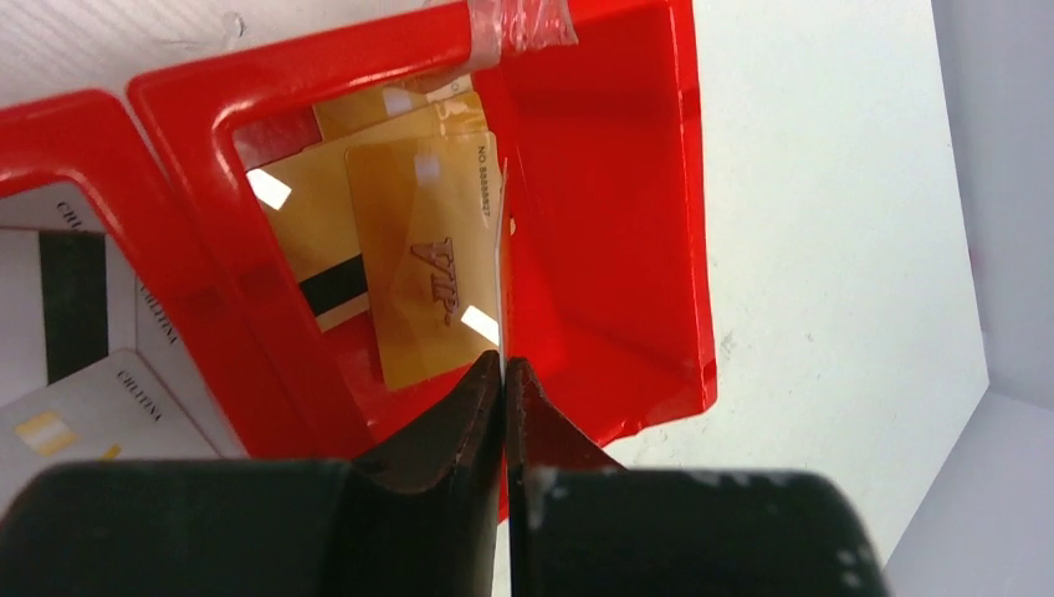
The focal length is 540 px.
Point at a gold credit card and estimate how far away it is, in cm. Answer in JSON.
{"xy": [426, 180], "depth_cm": 18.0}
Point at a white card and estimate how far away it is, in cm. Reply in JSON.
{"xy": [103, 416], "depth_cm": 14.7}
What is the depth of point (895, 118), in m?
0.362
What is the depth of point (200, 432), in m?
0.164
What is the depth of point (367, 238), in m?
0.174
